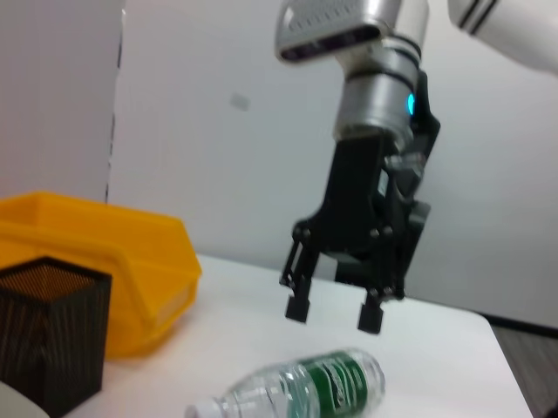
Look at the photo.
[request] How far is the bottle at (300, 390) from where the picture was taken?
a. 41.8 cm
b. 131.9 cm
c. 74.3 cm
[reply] a. 41.8 cm
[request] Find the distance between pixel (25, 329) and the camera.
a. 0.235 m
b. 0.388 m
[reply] b. 0.388 m
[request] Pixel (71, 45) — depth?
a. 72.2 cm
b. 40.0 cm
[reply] a. 72.2 cm
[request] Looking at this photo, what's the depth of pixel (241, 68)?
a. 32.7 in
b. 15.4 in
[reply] a. 32.7 in
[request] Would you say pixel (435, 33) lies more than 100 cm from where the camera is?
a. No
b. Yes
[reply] b. Yes
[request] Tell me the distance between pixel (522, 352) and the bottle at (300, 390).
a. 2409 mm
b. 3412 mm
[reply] a. 2409 mm
